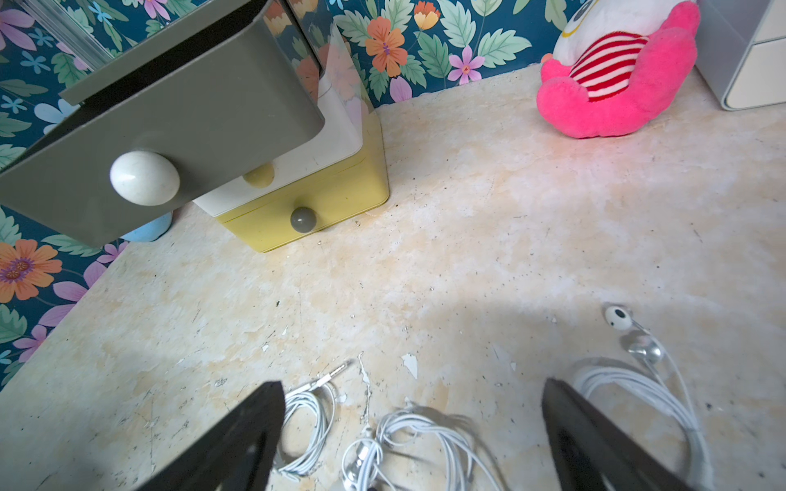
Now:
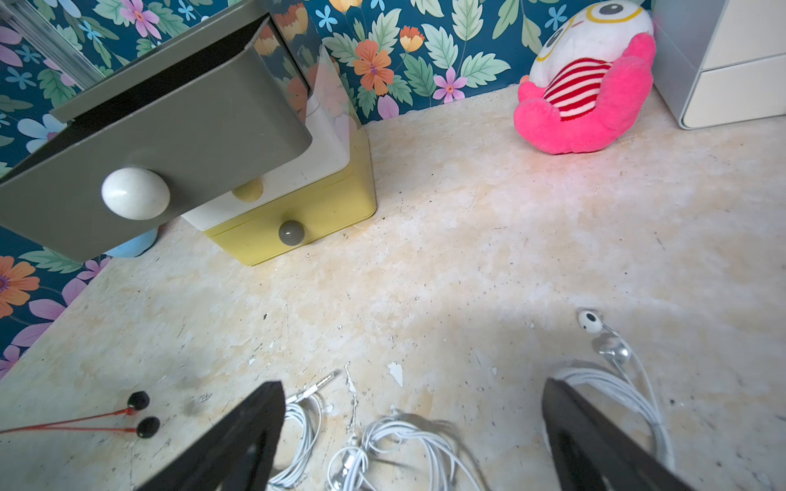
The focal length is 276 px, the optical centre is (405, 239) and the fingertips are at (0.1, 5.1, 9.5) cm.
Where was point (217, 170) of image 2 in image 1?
[226, 154]
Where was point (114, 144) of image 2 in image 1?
[121, 126]
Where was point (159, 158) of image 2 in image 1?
[167, 140]
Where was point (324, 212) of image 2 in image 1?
[336, 199]
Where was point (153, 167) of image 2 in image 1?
[162, 151]
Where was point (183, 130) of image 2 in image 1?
[190, 111]
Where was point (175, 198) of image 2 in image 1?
[185, 183]
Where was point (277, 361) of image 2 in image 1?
[290, 349]
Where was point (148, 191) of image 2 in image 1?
[157, 175]
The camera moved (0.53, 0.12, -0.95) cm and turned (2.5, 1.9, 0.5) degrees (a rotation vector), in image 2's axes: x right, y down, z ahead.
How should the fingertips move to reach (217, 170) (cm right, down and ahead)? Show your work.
In image 1: (226, 154)
Lens distortion: small
With the camera's turn undone = (226, 154) rotated by (-2.5, -1.9, -0.5) degrees = (214, 167)
Shift in x = 214 - 217 = -3 px, too small to triangulate
Depth by eye: about 17.8 cm
Right of the camera: about -12.2 cm
Down from the camera: about -4.1 cm
From the fingertips = (right, down, depth) - fingertips = (-12.2, -4.1, 17.8) - (0.1, 5.1, 9.5) = (-12.3, -9.2, 8.3) cm
Would the fingertips close on that exact spot? no
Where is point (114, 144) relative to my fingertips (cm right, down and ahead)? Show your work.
In image 1: (121, 126)
Lens distortion: small
With the camera's turn undone = (121, 126) rotated by (-2.5, -1.9, -0.5) degrees = (106, 139)
Shift in x = 106 - 114 = -8 px, too small to triangulate
Depth by eye: about 15.6 cm
Right of the camera: about -16.6 cm
Down from the camera: about -5.0 cm
From the fingertips = (right, down, depth) - fingertips = (-16.6, -5.0, 15.6) - (0.1, 5.1, 9.5) = (-16.7, -10.1, 6.1) cm
Would the fingertips close on that exact spot? no
